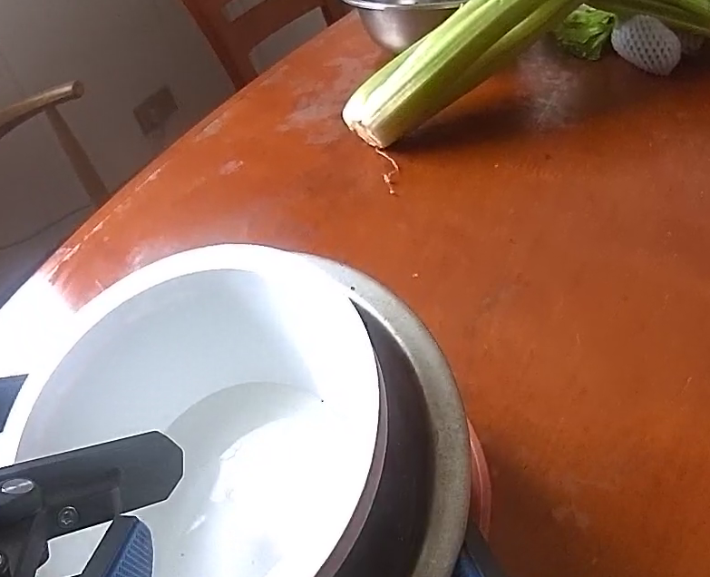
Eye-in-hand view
Range to the steel bowl @ 444,451 (inches)? Number only.

4.4

Checking: how far is the white bowl @ 236,378 from the steel bowl @ 444,451 (inches)? Number only.

3.1

Can you measure the point at 7,80 to the point at 228,241 (inches)? Number only.

33.6

What's the camera's distance to the white bowl @ 236,378 (inches)? Number only.

6.5

For the point at 246,319 and the point at 228,241, which is farther from the camera?

point at 228,241

i need the depth for the point at 493,247
[inches] Number only.

11.7

farther from camera: the point at 652,156 or the point at 246,325?

point at 652,156

